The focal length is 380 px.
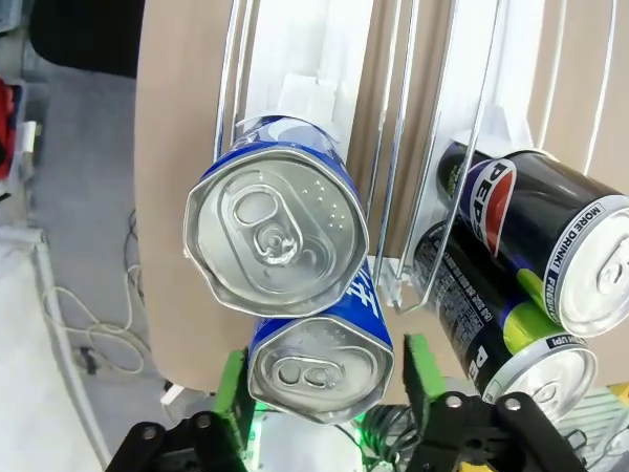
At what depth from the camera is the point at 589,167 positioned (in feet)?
0.791

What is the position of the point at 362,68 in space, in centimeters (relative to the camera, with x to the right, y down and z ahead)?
(2.8, -10.1, 21.3)

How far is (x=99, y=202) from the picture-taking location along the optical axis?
3.841 ft

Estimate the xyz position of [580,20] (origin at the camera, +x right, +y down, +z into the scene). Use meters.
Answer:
(0.192, -0.160, 0.195)

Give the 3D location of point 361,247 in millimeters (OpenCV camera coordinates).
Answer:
(13, 3, 105)

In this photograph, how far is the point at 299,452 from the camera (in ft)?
1.376

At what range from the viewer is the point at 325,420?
0.132 m

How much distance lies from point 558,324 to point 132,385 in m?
1.748

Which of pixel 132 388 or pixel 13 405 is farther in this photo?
pixel 132 388

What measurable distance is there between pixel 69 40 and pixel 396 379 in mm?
846

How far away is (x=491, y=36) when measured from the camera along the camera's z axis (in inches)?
7.91

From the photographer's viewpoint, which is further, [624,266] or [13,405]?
[13,405]

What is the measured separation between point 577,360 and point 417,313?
164mm

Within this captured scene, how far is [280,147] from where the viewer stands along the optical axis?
0.310ft

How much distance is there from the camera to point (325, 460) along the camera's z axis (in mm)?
413

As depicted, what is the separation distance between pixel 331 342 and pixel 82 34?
0.817 m

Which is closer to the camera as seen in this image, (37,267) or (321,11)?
(321,11)

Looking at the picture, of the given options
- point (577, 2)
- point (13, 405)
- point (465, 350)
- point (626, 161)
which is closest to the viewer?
point (465, 350)

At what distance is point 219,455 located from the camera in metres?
0.086

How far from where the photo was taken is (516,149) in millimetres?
166

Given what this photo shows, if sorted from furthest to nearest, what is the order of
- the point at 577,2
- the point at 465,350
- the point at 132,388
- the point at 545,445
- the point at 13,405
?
the point at 132,388 → the point at 13,405 → the point at 577,2 → the point at 465,350 → the point at 545,445

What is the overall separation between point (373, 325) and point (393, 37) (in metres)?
0.174

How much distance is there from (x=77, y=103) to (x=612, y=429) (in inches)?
70.46
